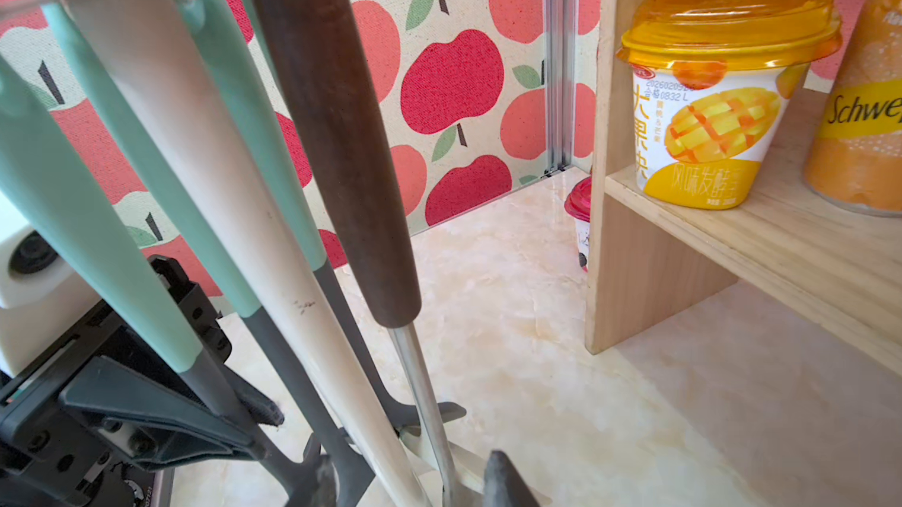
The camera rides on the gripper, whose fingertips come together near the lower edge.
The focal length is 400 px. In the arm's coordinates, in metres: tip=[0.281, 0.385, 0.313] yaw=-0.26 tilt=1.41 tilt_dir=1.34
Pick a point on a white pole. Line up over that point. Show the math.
White pole: at (216, 184)
Going straight down, the gripper lands: below the picture
Offset right in the picture ≈ -0.037 m
Offset up in the picture ≈ 0.043 m
Picture right, in the arm's axes = (cos(yaw), sin(yaw)) = (cos(-0.26), sin(-0.26)) = (0.966, -0.257)
Picture up, in the arm's axes = (-sin(yaw), cos(yaw)) = (0.257, 0.966)
Move = offset right * picture right + offset up * picture up = -0.037 * (0.966, -0.257) + 0.043 * (0.257, 0.966) = (-0.025, 0.051) m
Goal = tip + move = (0.281, 0.385) + (-0.025, 0.051) = (0.256, 0.436) m
Length of the move = sqrt((-0.025)^2 + 0.051^2) = 0.057 m
Already lined up (within 0.02 m)? 0.057 >= 0.02, so no
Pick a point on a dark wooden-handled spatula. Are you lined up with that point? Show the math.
Dark wooden-handled spatula: at (327, 121)
Going straight down, the gripper lands: below the picture
Offset right in the picture ≈ -0.005 m
Offset up in the picture ≈ 0.042 m
Picture right, in the arm's axes = (cos(yaw), sin(yaw)) = (cos(-0.26), sin(-0.26)) = (0.966, -0.257)
Picture up, in the arm's axes = (-sin(yaw), cos(yaw)) = (0.257, 0.966)
Move = offset right * picture right + offset up * picture up = -0.005 * (0.966, -0.257) + 0.042 * (0.257, 0.966) = (0.006, 0.042) m
Goal = tip + move = (0.281, 0.385) + (0.006, 0.042) = (0.287, 0.427) m
Length of the move = sqrt(0.006^2 + 0.042^2) = 0.042 m
Lined up (within 0.02 m)? 0.042 >= 0.02, so no
